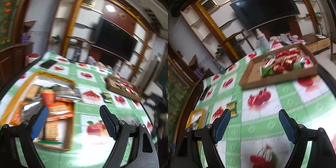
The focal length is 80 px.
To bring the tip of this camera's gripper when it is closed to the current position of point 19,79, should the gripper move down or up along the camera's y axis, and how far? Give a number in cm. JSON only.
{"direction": "up", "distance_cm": 6.1}

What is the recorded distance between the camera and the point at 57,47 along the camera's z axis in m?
1.469

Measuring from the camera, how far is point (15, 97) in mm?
170

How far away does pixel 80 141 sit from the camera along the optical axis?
0.605ft

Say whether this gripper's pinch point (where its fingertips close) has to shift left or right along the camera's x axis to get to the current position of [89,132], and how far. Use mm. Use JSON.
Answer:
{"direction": "right", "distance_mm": 38}

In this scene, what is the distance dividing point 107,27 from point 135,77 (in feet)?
5.488

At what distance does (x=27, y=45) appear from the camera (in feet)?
3.573

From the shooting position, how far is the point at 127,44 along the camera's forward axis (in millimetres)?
1611

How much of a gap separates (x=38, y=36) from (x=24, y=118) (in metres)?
1.800

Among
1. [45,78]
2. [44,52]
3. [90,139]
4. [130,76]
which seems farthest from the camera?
[130,76]

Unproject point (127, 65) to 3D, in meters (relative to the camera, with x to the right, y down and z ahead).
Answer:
(1.314, -0.558, 2.108)

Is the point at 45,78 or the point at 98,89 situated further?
the point at 98,89

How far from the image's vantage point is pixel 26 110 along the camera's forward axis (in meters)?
0.158

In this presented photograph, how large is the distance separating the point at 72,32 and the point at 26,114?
67.06 inches

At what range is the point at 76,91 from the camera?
0.266 metres

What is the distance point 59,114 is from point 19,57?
4.794 ft

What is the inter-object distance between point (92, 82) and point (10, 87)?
1.497 ft

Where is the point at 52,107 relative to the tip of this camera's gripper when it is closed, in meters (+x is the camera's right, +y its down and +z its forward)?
(-0.067, 0.026, 0.066)

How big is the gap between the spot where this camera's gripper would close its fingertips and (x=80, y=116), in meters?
0.153

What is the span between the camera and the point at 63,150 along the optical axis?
0.144 m

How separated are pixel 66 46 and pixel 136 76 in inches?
92.93

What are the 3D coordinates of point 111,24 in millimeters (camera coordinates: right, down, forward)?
(650, -1264, 1294)

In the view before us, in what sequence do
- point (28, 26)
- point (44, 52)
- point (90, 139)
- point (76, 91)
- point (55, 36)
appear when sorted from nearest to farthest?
point (90, 139) → point (76, 91) → point (28, 26) → point (55, 36) → point (44, 52)

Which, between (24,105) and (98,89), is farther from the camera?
(98,89)

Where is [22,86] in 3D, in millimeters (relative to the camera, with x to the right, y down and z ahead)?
(-208, 7, 212)

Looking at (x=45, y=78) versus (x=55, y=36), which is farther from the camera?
(x=55, y=36)

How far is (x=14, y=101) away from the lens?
0.166 meters
